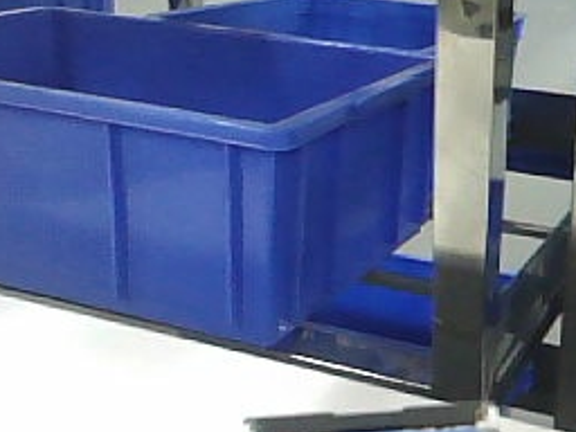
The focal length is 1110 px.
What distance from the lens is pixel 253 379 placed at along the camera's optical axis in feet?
2.318

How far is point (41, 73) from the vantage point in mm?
1208

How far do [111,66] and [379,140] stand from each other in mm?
403

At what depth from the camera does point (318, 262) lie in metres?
0.845

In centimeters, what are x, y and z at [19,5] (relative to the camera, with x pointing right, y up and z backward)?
(-34.1, 26.7, -147.8)

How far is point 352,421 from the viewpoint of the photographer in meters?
0.128

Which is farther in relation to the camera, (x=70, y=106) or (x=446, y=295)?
(x=70, y=106)

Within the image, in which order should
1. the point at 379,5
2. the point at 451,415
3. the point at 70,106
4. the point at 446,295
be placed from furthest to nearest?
the point at 379,5 > the point at 70,106 > the point at 446,295 > the point at 451,415

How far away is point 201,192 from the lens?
2.598 ft

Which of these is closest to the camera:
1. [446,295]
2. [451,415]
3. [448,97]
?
[451,415]

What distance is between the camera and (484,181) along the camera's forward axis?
27.02 inches

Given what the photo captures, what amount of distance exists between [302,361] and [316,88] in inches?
13.95

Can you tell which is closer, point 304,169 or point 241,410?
point 241,410

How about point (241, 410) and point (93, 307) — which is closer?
point (241, 410)

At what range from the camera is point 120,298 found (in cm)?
85.5

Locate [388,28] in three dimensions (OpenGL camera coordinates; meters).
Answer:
(0.134, 0.250, -1.491)

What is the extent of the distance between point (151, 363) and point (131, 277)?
13.3cm

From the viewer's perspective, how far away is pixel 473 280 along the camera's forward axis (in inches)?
28.59

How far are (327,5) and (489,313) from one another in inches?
33.20

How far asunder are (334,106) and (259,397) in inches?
9.12

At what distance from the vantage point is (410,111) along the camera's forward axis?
94.4 cm

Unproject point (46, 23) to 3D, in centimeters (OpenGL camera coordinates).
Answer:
(-25.2, 20.1, -121.0)

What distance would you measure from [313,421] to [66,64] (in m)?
1.133
